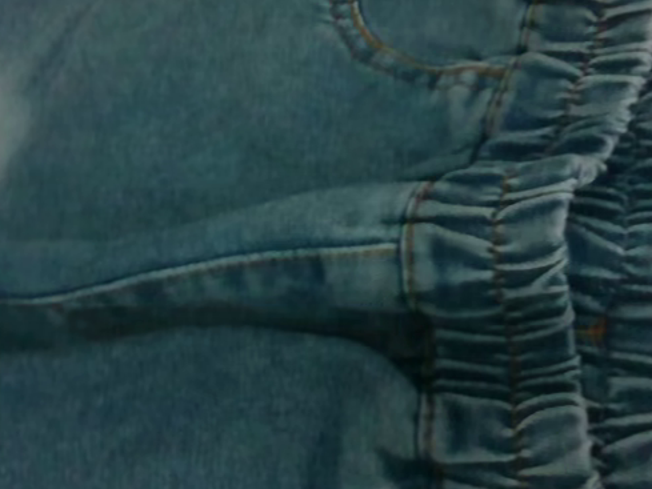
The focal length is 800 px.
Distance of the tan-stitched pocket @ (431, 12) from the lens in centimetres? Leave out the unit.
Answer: 28.5
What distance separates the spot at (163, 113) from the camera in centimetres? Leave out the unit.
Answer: 31.7
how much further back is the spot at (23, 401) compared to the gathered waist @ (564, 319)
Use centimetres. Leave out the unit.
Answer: 6.7
